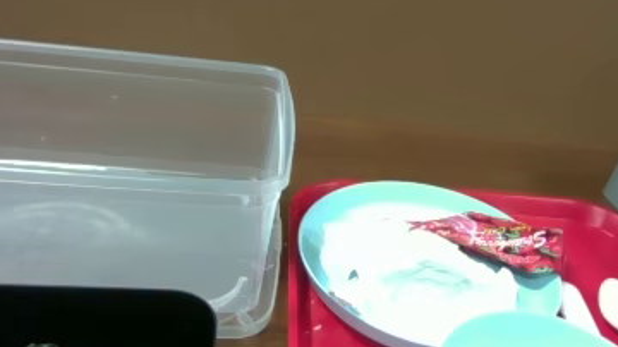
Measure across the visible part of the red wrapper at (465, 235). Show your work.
Physical size ≈ 11.1 cm
Edge pixels: (410, 224), (562, 255)
Size in the image = √((562 - 410)² + (255 - 224)²) = 155 px
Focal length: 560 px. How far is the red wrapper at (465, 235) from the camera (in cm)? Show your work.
Distance = focal length · physical size / size in the image = 560 · 11.1 / 155 = 40.1 cm
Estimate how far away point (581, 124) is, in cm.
67.2
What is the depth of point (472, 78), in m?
0.627
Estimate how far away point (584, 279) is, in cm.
42.2
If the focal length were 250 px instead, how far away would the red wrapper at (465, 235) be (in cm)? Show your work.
Distance = focal length · physical size / size in the image = 250 · 11.1 / 155 = 17.9 cm
